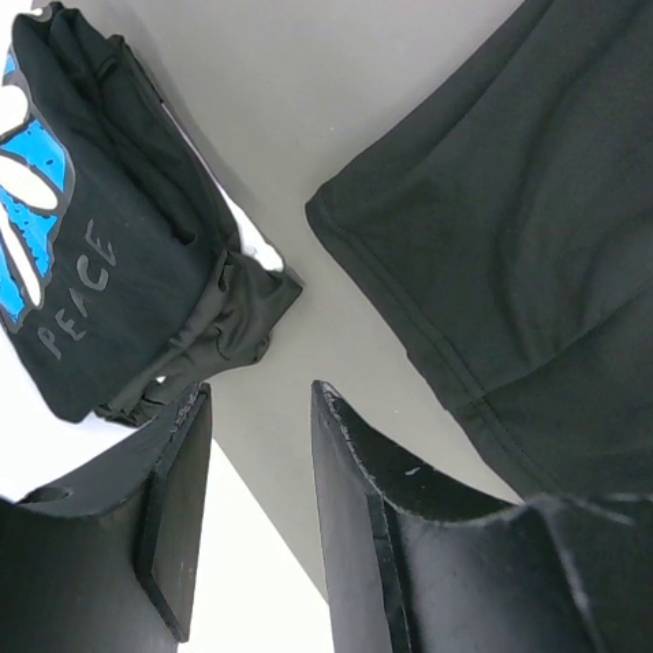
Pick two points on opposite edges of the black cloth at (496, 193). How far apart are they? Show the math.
True size: about 19.1 cm
Endpoints: (496, 32), (496, 470)
Size in the image = 470 - 32 = 438 px
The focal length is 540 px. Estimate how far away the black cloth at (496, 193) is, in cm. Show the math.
Distance = focal length * true size / size in the image = 540 * 19.1 / 438 = 23.5 cm
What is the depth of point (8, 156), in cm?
34.3
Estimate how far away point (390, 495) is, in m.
0.072
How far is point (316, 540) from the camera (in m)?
0.381
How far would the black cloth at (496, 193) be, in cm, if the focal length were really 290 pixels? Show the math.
Distance = focal length * true size / size in the image = 290 * 19.1 / 438 = 12.6 cm
